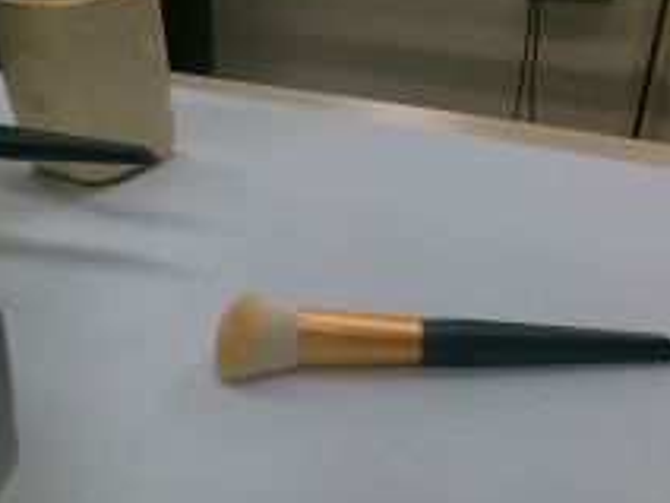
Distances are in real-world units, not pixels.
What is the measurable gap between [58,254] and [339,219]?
14.6 cm

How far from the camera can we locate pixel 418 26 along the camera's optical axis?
1.561m

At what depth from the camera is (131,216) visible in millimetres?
377

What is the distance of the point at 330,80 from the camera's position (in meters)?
1.716

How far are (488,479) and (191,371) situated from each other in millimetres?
114

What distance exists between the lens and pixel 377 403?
241 millimetres

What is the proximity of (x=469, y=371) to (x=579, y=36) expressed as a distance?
133.9 cm

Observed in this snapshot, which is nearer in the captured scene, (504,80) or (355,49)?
(504,80)

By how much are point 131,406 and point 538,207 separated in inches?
9.45

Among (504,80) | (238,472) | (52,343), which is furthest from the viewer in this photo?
(504,80)

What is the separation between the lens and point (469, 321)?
0.261 metres

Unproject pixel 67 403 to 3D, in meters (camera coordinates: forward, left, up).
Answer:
(0.242, 0.098, -0.055)

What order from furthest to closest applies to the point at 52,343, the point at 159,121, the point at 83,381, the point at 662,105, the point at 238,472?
the point at 662,105
the point at 159,121
the point at 52,343
the point at 83,381
the point at 238,472

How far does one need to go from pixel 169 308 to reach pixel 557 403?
16.2 cm

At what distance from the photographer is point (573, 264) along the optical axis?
323 millimetres

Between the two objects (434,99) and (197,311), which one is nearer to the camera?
(197,311)

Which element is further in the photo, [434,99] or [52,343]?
[434,99]

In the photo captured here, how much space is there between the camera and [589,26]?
4.649ft

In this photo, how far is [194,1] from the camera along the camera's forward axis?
1386 millimetres

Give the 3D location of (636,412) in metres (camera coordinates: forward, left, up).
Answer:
(0.236, -0.101, -0.055)

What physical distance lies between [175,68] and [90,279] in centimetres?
115.7

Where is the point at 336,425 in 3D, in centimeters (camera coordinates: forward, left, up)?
(23.2, 0.0, -5.9)

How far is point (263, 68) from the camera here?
1.780 meters
